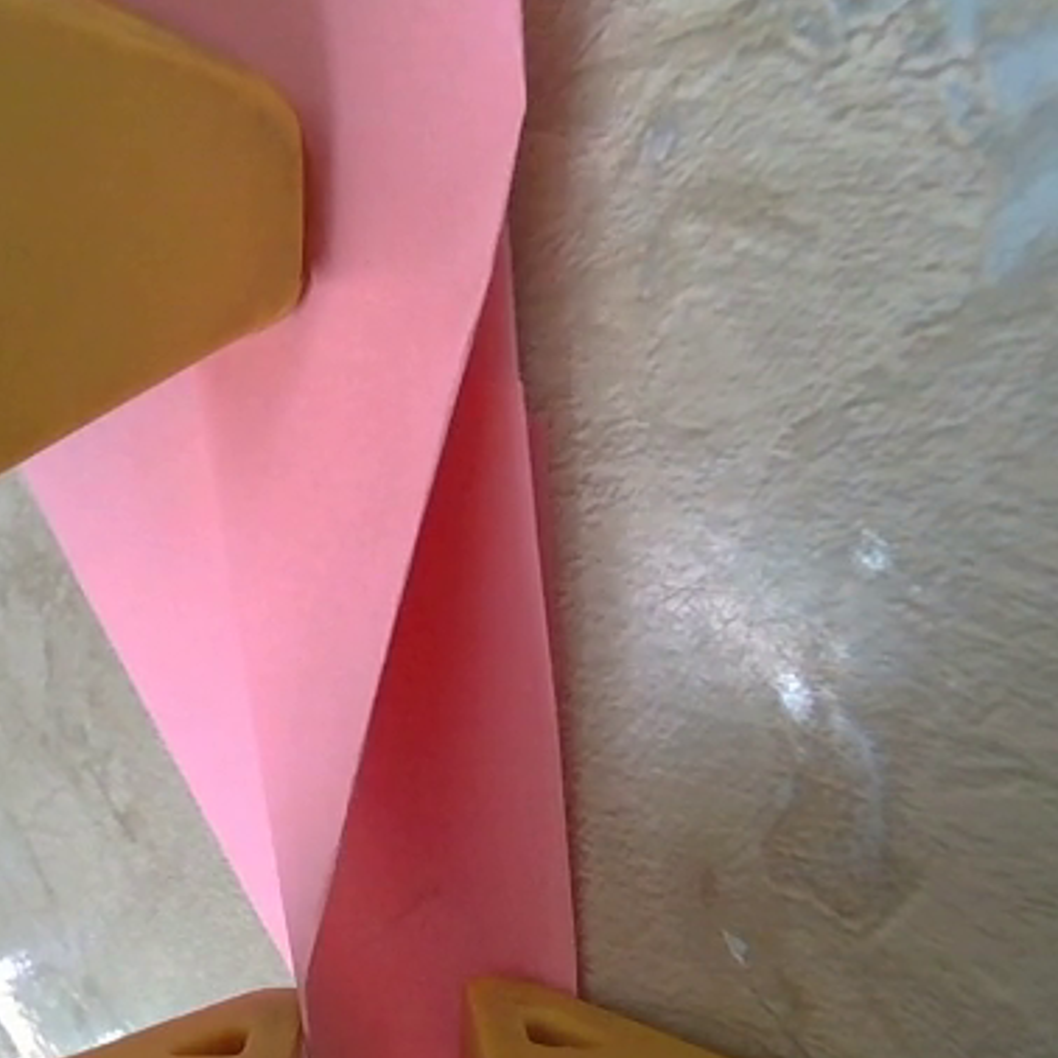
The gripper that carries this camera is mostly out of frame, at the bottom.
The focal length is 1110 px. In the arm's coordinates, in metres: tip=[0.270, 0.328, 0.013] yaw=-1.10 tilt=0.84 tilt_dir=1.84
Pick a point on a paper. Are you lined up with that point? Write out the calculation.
Paper: at (365, 471)
Going straight down, the gripper lands at: (415, 1018)
Offset right in the image ≈ -0.008 m
Offset up in the image ≈ 0.047 m
Image right, in the arm's axes = (cos(yaw), sin(yaw)) = (cos(-1.10), sin(-1.10)) = (0.454, -0.891)
Image up, in the arm's axes = (-sin(yaw), cos(yaw)) = (0.891, 0.454)
Move = offset right * image right + offset up * image up = -0.008 * (0.454, -0.891) + 0.047 * (0.891, 0.454) = (0.038, 0.028) m
Goal = tip + move = (0.270, 0.328) + (0.038, 0.028) = (0.308, 0.356) m
Distance to move = sqrt(0.038^2 + 0.028^2) = 0.047 m
Lined up (within 0.02 m)? 0.047 >= 0.02, so no
